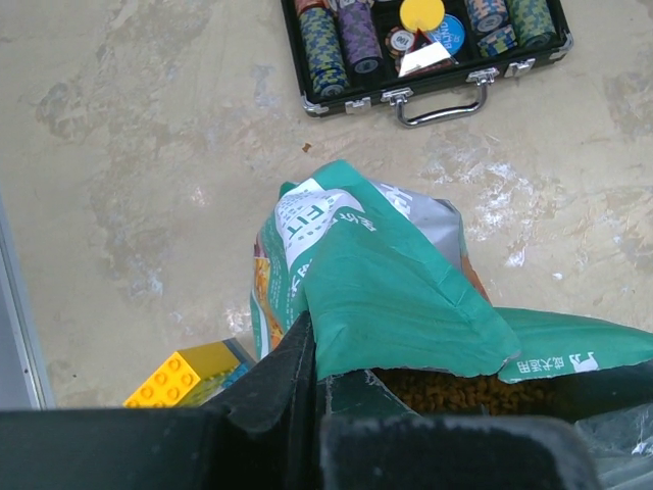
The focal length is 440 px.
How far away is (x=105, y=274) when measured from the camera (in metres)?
0.520

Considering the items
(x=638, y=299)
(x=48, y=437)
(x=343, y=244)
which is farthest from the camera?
(x=638, y=299)

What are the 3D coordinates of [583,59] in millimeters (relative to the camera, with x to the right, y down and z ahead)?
(295, -213, 490)

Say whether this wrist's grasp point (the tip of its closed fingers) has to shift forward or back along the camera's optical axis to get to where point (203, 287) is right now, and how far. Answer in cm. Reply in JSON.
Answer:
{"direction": "forward", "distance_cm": 35.7}

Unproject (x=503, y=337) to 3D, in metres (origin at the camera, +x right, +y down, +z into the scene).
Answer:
(0.053, 0.028, 0.129)

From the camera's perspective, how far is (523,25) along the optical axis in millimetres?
461

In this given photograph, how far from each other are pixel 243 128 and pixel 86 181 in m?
0.201

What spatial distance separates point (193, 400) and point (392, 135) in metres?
0.346

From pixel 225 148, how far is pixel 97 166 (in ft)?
0.525

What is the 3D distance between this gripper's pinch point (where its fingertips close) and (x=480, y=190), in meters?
0.388

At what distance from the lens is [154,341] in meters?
0.503

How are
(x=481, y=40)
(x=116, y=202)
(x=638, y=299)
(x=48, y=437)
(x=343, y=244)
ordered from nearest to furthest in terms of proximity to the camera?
(x=48, y=437) < (x=343, y=244) < (x=638, y=299) < (x=481, y=40) < (x=116, y=202)

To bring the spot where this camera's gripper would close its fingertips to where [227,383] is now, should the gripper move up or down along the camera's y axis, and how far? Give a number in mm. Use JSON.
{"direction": "down", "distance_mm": 116}

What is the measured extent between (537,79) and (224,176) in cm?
37.8

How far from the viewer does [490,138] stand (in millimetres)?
491

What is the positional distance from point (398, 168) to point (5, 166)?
481mm

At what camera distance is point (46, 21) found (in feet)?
1.881

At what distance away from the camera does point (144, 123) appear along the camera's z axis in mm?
539

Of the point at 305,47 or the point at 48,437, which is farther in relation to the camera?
the point at 305,47

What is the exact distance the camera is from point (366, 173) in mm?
501

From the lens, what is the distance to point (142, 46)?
55.3 cm

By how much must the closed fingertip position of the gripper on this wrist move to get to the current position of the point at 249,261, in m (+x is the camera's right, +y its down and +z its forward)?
(-0.085, -0.006, 0.355)

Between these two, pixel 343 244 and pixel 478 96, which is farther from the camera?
pixel 478 96

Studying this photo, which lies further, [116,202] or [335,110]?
[116,202]

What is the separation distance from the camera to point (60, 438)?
0.106 ft

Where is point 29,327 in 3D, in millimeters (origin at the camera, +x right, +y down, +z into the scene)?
(-352, 97, 528)
